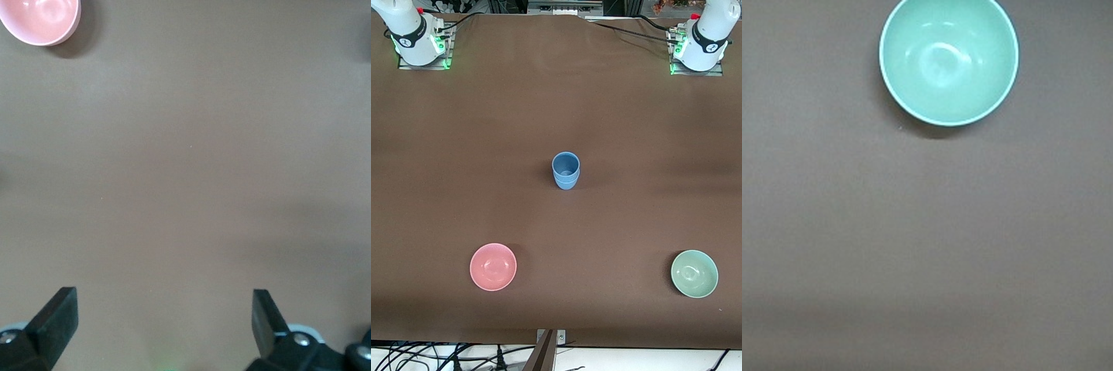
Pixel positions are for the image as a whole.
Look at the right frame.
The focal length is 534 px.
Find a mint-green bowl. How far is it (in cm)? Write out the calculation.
Pixel: (948, 55)
Edge pixels: (878, 54), (1019, 54)
Apparent size = 1019 - 878 = 141 px
Real size: about 13.6 cm
Distance from the camera = focal length * real size / apparent size = 534 * 13.6 / 141 = 51.5 cm
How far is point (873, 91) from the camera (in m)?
0.558
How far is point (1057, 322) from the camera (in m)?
0.590
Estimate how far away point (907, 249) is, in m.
0.574
